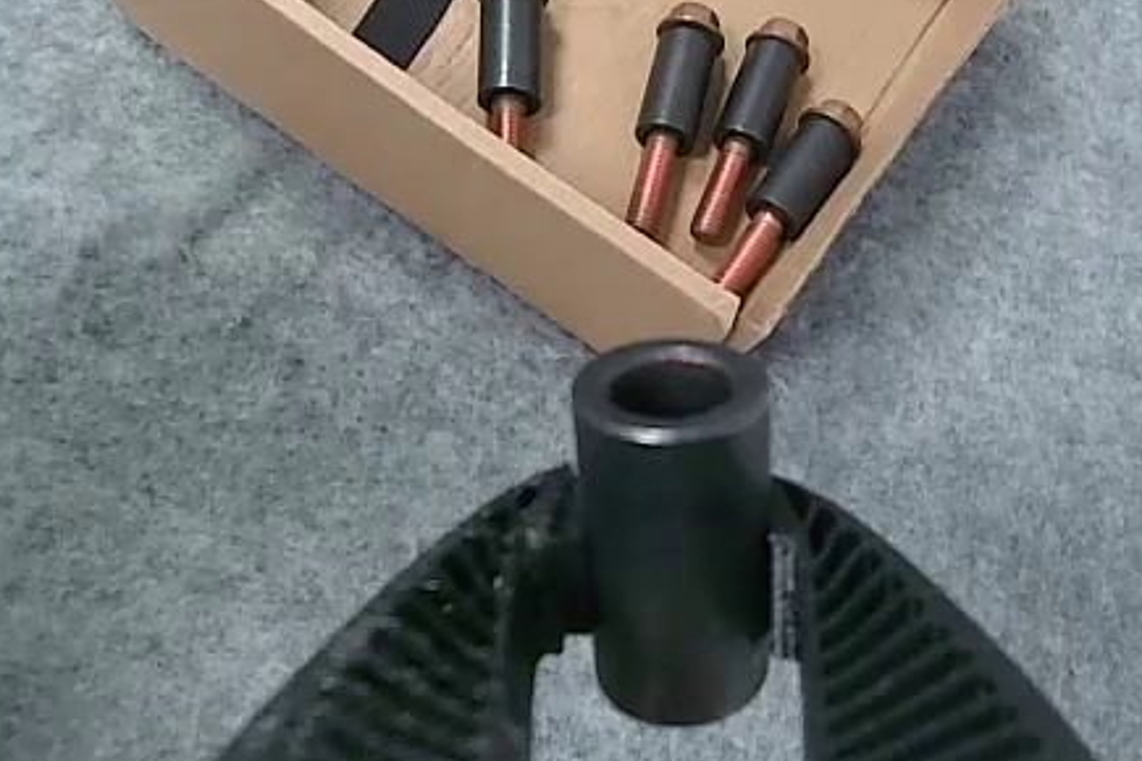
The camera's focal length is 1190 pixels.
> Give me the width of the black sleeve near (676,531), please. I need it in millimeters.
20 mm
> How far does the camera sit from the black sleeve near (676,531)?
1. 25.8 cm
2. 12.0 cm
2. 12.0 cm
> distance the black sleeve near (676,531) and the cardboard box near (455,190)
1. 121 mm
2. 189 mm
2. 189 mm
